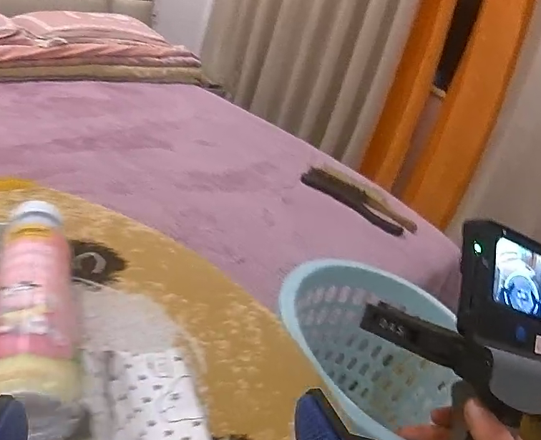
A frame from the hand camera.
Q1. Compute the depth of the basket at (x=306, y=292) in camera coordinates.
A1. ~434 millimetres.

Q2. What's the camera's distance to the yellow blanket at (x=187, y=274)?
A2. ~323 millimetres.

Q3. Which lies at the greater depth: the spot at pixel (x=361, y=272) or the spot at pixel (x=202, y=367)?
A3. The spot at pixel (x=361, y=272).

